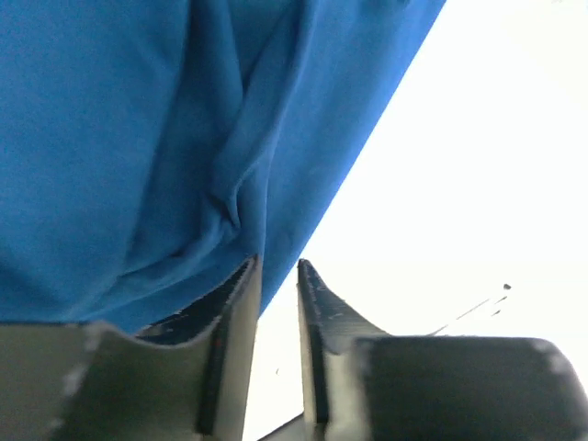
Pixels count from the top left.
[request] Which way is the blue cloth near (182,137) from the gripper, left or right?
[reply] Left.
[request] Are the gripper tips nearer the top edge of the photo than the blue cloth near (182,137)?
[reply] No.
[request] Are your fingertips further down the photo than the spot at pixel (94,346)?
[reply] No.
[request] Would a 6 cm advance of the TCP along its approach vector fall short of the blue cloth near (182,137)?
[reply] No.
